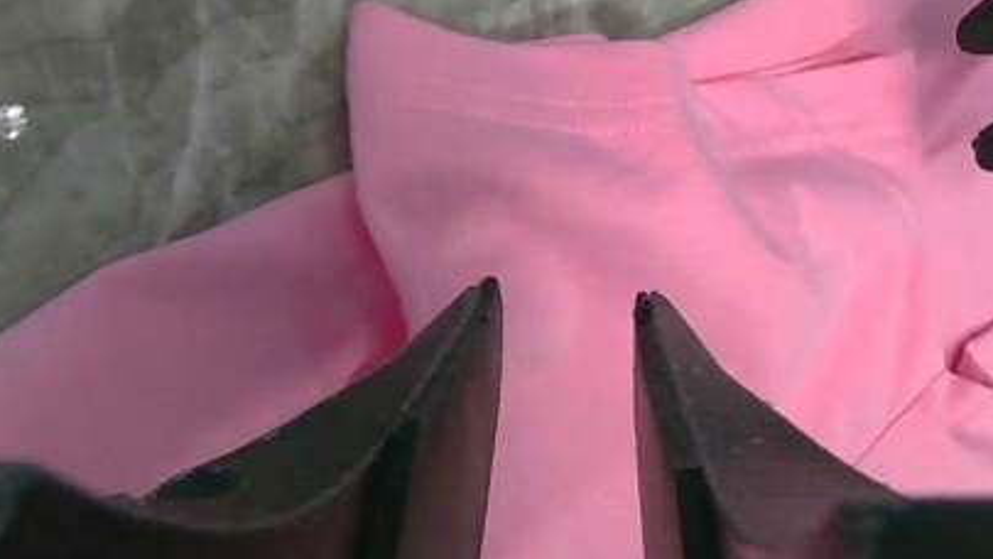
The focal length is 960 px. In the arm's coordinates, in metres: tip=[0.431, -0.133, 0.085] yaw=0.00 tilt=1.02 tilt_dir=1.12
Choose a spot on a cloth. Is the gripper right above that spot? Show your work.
Cloth: at (977, 332)
Going straight down, the gripper lands at: (407, 280)
Gap right in the picture ≈ 0.217 m
Gap up in the picture ≈ -0.028 m
Picture right, in the arm's axes = (cos(yaw), sin(yaw)) = (cos(0.00), sin(0.00)) = (1.000, 0.000)
Picture up, in the arm's axes = (-sin(yaw), cos(yaw)) = (0.000, 1.000)
Move = gap right × picture right + gap up × picture up = 0.217 × (1.000, 0.000) + (-0.028) × (0.000, 1.000) = (0.217, -0.028) m
Goal = tip + move = (0.431, -0.133) + (0.217, -0.028) = (0.648, -0.161) m
Distance to move = √(0.217² + (-0.028)²) = 0.219 m
Lined up (within 0.02 m)? 0.219 ≥ 0.02, so no
